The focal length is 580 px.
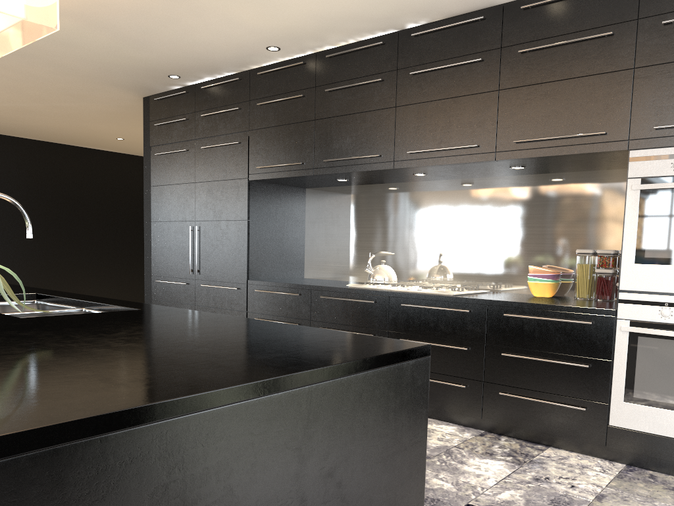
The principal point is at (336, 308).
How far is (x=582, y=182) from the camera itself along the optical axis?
3753 millimetres

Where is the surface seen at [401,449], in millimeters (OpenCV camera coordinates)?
(161, 352, 1461)

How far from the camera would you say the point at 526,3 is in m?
3.23

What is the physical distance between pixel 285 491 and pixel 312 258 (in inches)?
166

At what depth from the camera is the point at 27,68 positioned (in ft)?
15.9

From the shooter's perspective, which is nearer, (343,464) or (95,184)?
(343,464)

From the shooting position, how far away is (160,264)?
5.64 m

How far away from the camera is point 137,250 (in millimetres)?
9594

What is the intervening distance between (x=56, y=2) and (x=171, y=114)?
349 cm

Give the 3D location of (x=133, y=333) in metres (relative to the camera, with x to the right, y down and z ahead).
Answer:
(-0.56, 0.07, 1.59)

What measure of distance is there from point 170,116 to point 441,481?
4.22 m

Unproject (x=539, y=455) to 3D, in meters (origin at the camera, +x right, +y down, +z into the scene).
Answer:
(1.10, 0.80, 3.16)

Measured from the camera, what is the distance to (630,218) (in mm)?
2961

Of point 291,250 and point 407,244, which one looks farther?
point 291,250

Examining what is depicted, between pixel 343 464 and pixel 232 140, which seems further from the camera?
pixel 232 140

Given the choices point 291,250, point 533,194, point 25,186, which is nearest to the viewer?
point 533,194

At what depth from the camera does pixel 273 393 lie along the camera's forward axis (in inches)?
43.1

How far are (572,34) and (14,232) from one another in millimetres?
7645

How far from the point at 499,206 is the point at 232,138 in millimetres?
2263

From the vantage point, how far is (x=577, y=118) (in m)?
3.09

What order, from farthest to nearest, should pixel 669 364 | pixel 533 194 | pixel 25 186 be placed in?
pixel 25 186
pixel 533 194
pixel 669 364

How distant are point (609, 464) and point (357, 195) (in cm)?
286

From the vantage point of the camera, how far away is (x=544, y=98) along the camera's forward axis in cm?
320
